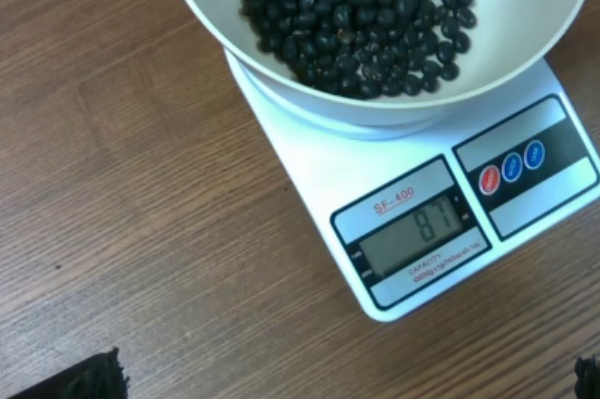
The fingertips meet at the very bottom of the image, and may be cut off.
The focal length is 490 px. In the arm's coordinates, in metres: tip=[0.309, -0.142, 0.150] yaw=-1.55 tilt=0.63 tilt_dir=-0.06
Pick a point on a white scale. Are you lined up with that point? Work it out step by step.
White scale: at (428, 201)
Going straight down, the gripper lands at: (343, 328)
Gap right in the picture ≈ 0.042 m
Gap up in the picture ≈ 0.064 m
Picture right, in the arm's axes = (cos(yaw), sin(yaw)) = (cos(-1.55), sin(-1.55)) = (0.021, -1.000)
Picture up, in the arm's axes = (-sin(yaw), cos(yaw)) = (1.000, 0.021)
Move = gap right × picture right + gap up × picture up = 0.042 × (0.021, -1.000) + 0.064 × (1.000, 0.021) = (0.065, -0.041) m
New position = tip + move = (0.309, -0.142) + (0.065, -0.041) = (0.374, -0.183) m
Distance to move = √(0.065² + (-0.041)²) = 0.077 m
Lined up (within 0.02 m)? 0.077 ≥ 0.02, so no
